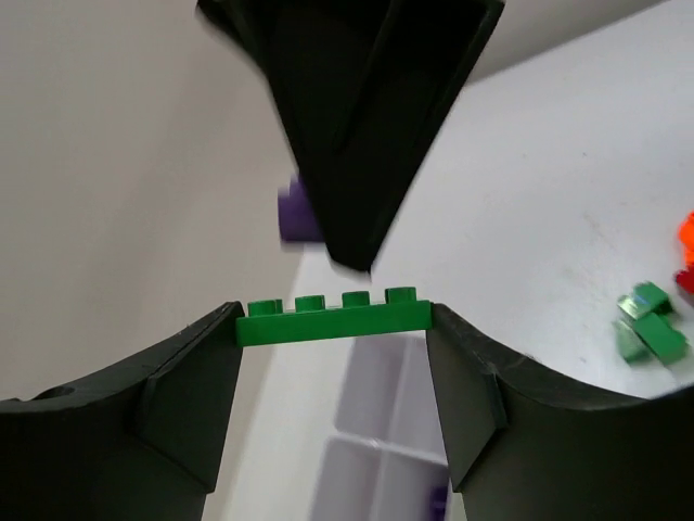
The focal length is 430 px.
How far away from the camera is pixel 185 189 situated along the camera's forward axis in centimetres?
59.3

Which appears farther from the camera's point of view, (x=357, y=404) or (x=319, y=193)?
(x=357, y=404)

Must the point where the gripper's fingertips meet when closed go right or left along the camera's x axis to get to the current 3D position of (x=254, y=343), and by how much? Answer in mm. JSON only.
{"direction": "left", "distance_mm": 24}

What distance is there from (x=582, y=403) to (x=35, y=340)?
0.533m

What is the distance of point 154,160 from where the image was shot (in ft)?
1.844

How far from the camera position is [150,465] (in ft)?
0.262

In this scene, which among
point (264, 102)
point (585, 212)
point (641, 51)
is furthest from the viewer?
point (264, 102)

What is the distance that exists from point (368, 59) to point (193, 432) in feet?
0.324

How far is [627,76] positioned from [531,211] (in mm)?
193

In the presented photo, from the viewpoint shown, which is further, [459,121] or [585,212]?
[459,121]

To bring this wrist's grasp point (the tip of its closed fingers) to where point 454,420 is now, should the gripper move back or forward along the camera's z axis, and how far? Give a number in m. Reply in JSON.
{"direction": "back", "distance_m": 0.041}

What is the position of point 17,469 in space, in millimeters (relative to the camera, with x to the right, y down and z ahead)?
(-42, 25, 53)

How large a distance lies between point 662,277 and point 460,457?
1.200 ft

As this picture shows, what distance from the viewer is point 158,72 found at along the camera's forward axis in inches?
22.74

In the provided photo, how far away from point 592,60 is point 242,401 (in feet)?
2.184

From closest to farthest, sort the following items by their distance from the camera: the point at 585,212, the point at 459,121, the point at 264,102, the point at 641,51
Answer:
the point at 585,212 → the point at 641,51 → the point at 459,121 → the point at 264,102

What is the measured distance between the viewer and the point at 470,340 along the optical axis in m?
0.105

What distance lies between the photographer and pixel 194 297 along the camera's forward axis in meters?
0.588

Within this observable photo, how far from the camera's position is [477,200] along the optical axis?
550 millimetres

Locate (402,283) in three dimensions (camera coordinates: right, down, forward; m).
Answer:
(0.070, 0.023, 0.568)

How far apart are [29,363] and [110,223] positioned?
176mm

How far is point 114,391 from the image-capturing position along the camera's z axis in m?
0.074

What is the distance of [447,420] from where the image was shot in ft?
0.382

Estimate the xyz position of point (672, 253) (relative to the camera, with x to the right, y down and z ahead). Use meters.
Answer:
(0.287, -0.012, 0.373)

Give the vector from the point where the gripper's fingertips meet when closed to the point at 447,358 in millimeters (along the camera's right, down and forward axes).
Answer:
(32, 9, -35)

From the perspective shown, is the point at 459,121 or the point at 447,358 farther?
the point at 459,121

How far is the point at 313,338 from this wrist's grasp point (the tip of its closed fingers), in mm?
19
